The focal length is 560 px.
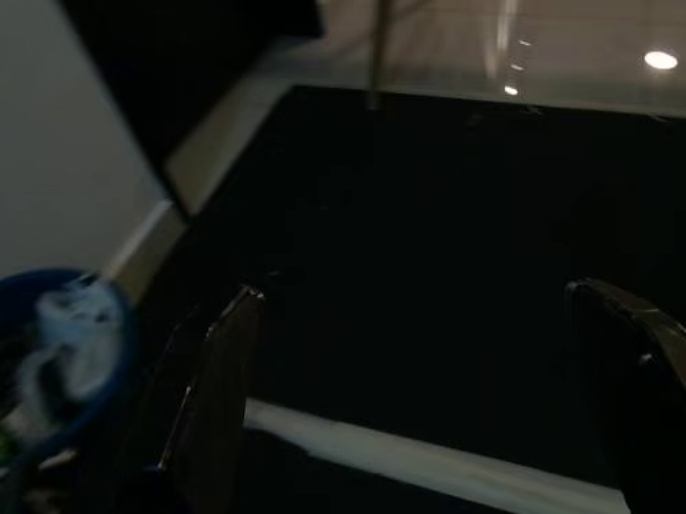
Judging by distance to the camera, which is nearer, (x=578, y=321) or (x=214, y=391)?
(x=214, y=391)

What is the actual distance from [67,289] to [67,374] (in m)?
0.12

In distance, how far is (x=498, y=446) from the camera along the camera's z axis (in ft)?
2.57

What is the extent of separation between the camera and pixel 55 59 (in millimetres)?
853

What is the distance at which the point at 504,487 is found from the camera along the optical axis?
750mm

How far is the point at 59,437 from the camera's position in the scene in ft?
2.14

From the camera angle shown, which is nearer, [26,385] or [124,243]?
[26,385]

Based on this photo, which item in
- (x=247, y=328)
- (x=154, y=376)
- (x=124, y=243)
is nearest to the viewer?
(x=154, y=376)

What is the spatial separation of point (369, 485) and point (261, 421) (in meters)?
0.20

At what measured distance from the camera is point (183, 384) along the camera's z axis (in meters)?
0.08

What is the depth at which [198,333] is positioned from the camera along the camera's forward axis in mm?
86

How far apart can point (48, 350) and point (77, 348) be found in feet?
0.13

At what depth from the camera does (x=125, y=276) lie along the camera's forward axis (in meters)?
1.05

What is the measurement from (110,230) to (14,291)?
254 mm

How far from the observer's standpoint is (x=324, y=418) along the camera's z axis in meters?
0.87

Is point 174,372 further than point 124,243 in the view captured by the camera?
No

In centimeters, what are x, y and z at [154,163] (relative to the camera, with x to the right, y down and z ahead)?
(-35.8, -17.9, 108.6)

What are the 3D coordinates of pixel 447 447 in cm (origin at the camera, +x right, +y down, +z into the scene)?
(15.0, 27.0, 80.0)

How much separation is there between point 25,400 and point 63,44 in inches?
20.45

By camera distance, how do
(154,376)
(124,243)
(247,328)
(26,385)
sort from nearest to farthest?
1. (154,376)
2. (247,328)
3. (26,385)
4. (124,243)

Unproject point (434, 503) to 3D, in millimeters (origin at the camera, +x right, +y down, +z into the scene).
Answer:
(123, 329, 758)

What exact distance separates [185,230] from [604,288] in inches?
44.43

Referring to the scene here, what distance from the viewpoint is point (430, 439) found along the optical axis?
81.2 centimetres
